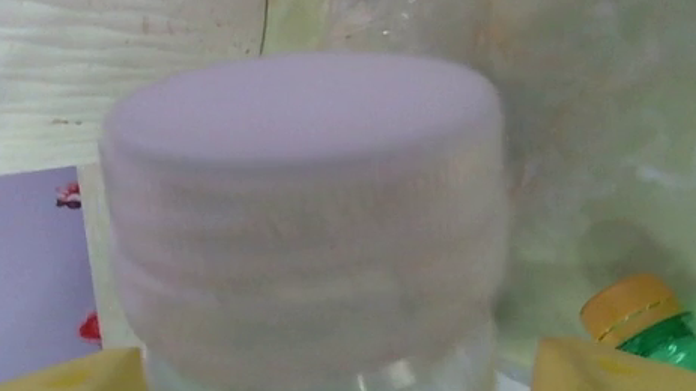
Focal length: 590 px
Prompt: Would a move to the left bring the gripper in line with the green bottle?
A. Yes B. No
Response: B. No

Prompt: would 40 millimeters of forward travel leave the gripper short of the green bottle
A. No B. Yes
Response: B. Yes

